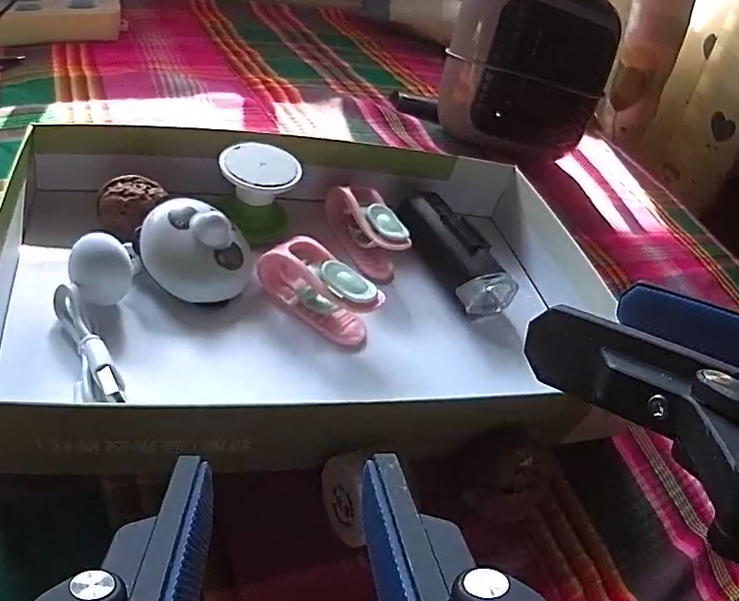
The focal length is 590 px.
Between the panda-faced ball located at x=190, y=251 and the black torch located at x=463, y=258, the one more in the foreground is the panda-faced ball.
The distance from the brown nut located at x=128, y=195 to the black torch located at x=463, y=258 is 141 millimeters.
The depth gap between the box located at x=249, y=428 and the farther round white plug located at x=102, y=267 is 34 millimeters.
Comparing the spot at x=299, y=551 with the spot at x=37, y=556, the nearer to the camera is the spot at x=37, y=556.
Along the camera's viewing axis, the white-topped green jar located at x=255, y=182 is 223 millimeters out.
The brown nut located at x=128, y=195 sits 210 millimeters from the camera.
Comparing the spot at x=251, y=574 and the spot at x=714, y=558, the more distant object is the spot at x=714, y=558.
From the viewpoint of this photo, the spot at x=656, y=300 is 167 millimeters away.
